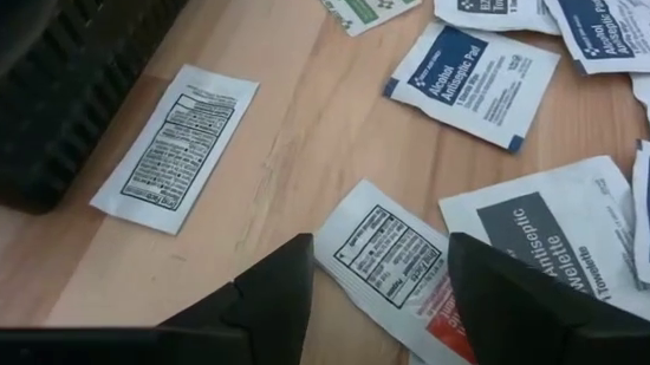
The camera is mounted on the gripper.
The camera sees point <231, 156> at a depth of 0.133 meters.
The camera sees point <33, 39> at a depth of 0.098 meters.
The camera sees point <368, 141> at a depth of 0.130 meters.
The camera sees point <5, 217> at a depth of 0.130 meters.
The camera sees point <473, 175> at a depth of 0.120 meters.
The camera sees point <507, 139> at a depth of 0.124 meters.
